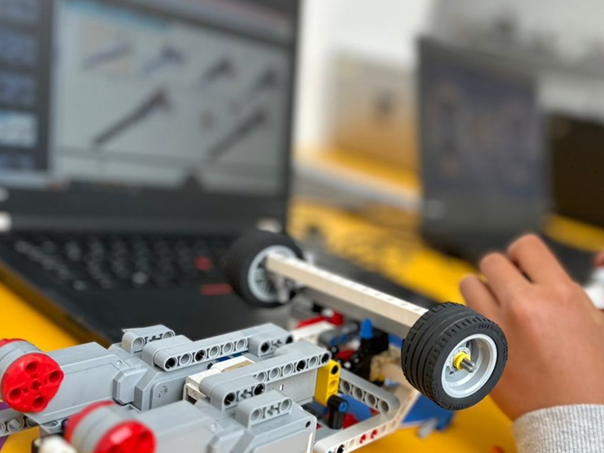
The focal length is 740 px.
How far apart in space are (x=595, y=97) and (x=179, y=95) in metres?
1.69

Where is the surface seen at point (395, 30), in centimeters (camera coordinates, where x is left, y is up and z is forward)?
(-24, 51, 199)

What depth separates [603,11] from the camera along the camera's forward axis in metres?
2.39

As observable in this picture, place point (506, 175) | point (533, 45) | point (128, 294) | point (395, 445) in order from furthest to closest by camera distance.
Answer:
point (533, 45), point (506, 175), point (128, 294), point (395, 445)

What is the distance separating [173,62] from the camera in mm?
838

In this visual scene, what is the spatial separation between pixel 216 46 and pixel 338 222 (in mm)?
439

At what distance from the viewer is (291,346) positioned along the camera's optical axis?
43 cm

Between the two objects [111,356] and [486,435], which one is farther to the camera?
[486,435]

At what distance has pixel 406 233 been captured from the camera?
1.20 metres

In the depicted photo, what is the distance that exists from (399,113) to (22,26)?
1.03m

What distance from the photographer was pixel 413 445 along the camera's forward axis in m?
0.49

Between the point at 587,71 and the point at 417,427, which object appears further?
the point at 587,71

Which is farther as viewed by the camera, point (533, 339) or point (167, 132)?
point (167, 132)

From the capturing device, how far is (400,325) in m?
0.44

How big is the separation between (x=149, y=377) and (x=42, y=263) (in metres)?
0.30

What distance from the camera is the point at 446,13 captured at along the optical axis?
2142 millimetres

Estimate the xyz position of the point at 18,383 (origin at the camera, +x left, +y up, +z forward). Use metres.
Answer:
(0.13, -0.07, 0.35)

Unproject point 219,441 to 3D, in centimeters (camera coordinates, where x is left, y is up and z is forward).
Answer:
(4, -10, 35)

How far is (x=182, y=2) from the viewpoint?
84 centimetres

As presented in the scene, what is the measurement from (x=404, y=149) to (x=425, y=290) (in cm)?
78

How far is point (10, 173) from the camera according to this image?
2.40 ft

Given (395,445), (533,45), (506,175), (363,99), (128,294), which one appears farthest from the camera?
(533,45)

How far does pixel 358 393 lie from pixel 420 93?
72cm
